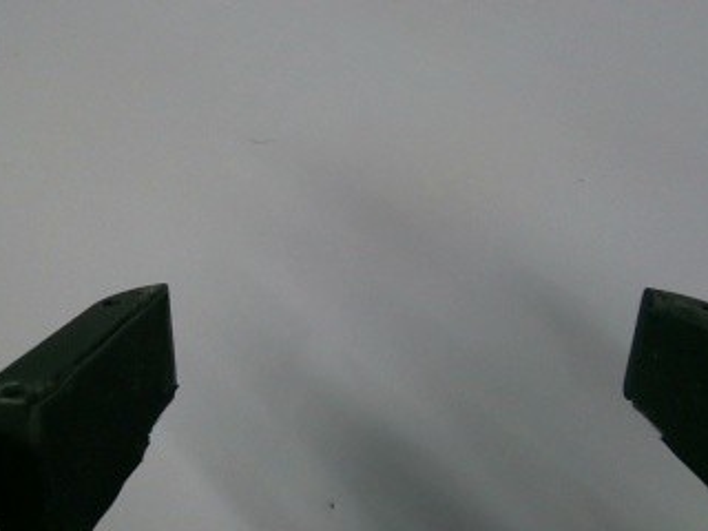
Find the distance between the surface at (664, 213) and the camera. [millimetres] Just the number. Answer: 162
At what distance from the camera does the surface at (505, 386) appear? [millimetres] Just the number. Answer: 137
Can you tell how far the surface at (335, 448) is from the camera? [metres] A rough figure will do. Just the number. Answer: 0.13
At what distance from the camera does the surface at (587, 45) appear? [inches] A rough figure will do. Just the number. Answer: 8
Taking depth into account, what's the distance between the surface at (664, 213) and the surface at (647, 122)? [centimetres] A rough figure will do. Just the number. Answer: 4
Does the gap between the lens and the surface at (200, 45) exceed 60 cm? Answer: No
